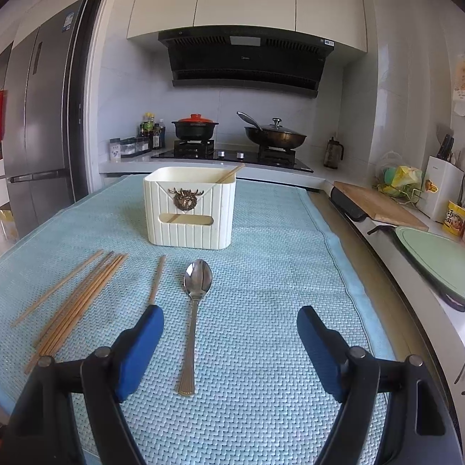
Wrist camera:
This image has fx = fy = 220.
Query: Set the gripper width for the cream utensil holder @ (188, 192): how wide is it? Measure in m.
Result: roughly 0.154 m
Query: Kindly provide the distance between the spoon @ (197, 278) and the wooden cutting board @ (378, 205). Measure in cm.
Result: Approximately 52.3 cm.
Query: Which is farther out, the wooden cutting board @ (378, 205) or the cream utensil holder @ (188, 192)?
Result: The wooden cutting board, I'd say.
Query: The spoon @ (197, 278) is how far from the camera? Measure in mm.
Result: Looks like 310 mm.
